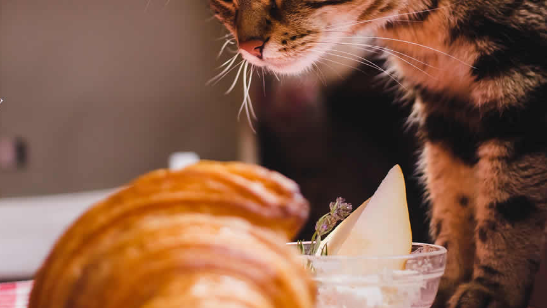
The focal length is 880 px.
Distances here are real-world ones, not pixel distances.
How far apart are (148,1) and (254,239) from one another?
5.53 feet

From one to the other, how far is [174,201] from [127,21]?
1669 millimetres

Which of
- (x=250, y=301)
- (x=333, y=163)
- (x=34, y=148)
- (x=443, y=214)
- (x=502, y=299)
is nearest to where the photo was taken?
(x=250, y=301)

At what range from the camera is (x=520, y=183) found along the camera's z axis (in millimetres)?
793

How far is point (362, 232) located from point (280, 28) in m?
0.37

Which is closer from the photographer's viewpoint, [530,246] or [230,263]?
[230,263]

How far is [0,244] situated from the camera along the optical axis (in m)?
1.20

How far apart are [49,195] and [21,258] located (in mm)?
825

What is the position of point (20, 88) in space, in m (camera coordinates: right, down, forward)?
(-0.58, -0.15, 2.02)

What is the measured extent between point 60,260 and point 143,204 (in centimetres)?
4

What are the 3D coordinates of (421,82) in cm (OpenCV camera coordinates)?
(16, -8, 95)

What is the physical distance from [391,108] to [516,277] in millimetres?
856

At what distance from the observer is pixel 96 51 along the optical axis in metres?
2.03

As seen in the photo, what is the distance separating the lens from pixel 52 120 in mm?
2034

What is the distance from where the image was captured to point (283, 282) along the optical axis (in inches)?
15.5

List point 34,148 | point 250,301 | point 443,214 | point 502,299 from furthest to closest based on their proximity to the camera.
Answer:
point 34,148 → point 443,214 → point 502,299 → point 250,301

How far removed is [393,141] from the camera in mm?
1609

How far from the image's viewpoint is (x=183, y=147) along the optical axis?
2.07 metres

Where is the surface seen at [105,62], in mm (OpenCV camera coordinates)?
(-390, -212, 2036)

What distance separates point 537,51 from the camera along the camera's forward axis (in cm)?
79

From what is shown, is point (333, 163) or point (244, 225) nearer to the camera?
point (244, 225)

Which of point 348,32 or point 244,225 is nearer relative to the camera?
point 244,225

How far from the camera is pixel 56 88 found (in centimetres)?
203
